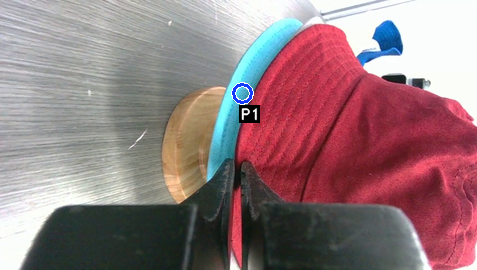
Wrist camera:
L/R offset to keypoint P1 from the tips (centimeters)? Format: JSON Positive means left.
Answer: {"left_cm": -0.5}
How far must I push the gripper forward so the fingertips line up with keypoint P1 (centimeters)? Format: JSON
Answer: {"result_cm": 3.9}
